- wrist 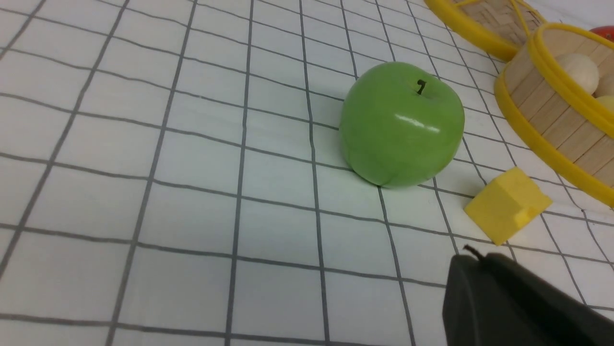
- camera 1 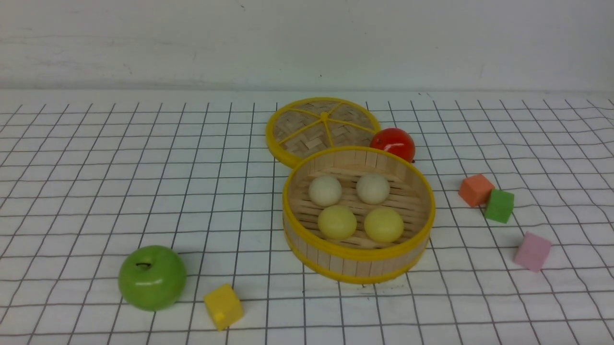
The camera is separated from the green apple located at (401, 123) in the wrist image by 24.0 cm.
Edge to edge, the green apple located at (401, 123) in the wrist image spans 7.3 cm.
